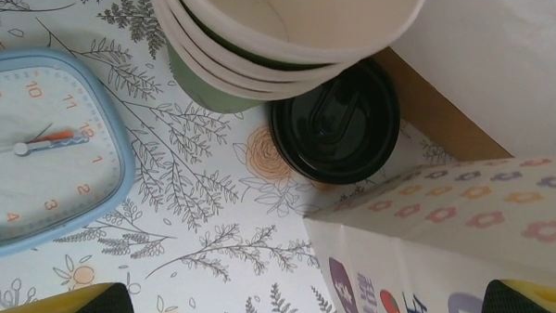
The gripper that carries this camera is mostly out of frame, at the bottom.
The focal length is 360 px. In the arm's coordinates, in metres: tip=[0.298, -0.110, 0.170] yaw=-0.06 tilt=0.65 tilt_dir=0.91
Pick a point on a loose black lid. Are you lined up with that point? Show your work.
Loose black lid: pixel (335, 132)
Where the gripper would land, going straight down: (212, 235)
Error right in the image ≈ 0.083 m
Error up in the image ≈ 0.069 m
Image right, in the arm's axes = (cos(yaw), sin(yaw)) = (cos(-0.06), sin(-0.06)) = (0.998, -0.060)
Image up, in the arm's axes = (-sin(yaw), cos(yaw)) = (0.060, 0.998)
Move = error right · image right + error up · image up = 0.083 · (0.998, -0.060) + 0.069 · (0.060, 0.998) = (0.087, 0.064) m
Goal = tip + move = (0.298, -0.110) + (0.087, 0.064) = (0.385, -0.046) m
Distance to move = √(0.087² + 0.064²) = 0.108 m
Lined up (within 0.02 m)? 0.108 ≥ 0.02, so no
